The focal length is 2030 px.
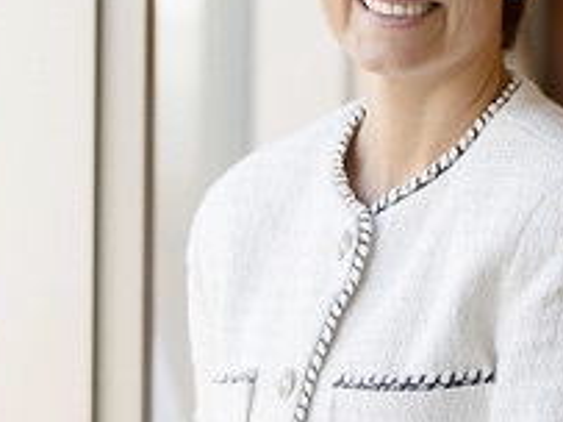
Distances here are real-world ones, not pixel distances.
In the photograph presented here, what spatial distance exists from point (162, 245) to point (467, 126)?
6.62 ft

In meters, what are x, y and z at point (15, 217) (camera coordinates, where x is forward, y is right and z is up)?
(2.83, -0.37, -0.01)

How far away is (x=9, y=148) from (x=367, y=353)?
1.49 metres

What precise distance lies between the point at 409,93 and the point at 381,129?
43mm

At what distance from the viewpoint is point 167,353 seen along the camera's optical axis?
349 cm

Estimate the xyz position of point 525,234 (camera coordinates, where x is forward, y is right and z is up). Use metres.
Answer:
(1.34, 0.16, -0.02)

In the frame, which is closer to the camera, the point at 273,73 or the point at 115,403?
the point at 115,403

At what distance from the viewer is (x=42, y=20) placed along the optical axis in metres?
2.81

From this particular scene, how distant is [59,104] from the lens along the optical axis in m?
2.81

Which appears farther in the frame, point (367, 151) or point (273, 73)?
point (273, 73)

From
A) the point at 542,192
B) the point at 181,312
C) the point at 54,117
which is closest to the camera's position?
the point at 542,192

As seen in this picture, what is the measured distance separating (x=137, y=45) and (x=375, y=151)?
4.30 feet

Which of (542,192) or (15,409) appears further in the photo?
(15,409)

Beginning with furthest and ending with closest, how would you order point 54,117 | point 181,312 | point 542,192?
point 181,312 > point 54,117 > point 542,192

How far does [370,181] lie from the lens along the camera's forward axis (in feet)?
5.03

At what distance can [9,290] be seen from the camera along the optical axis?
283 centimetres

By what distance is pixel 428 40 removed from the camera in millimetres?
1445

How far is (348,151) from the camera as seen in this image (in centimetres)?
158

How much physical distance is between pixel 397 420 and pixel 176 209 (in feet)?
7.13

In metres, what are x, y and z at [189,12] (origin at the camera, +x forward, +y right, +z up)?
(3.63, -0.16, 0.36)

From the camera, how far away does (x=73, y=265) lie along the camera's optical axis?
9.29ft

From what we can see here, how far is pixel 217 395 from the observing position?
156 centimetres

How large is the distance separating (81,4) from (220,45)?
101cm
